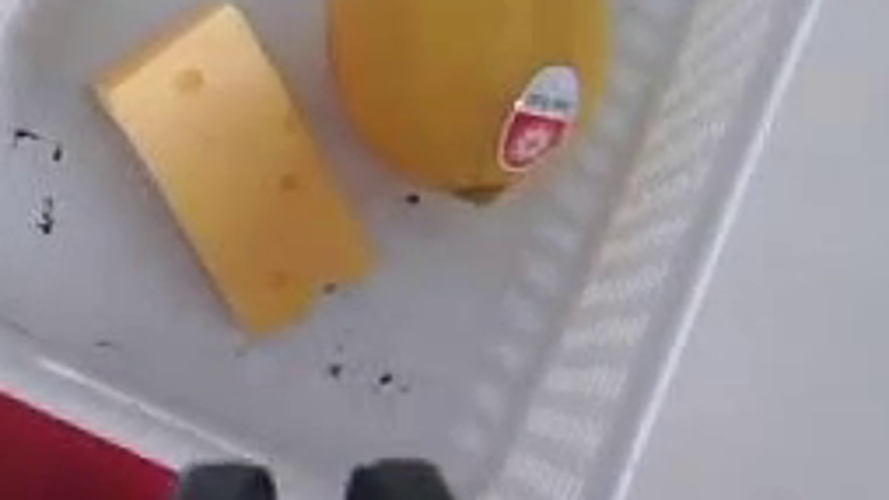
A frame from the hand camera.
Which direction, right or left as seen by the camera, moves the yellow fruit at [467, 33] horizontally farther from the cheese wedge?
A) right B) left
A) right
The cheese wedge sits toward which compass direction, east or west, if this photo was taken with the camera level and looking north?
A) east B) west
B) west
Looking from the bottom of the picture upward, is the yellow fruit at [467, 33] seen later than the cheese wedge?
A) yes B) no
A) yes
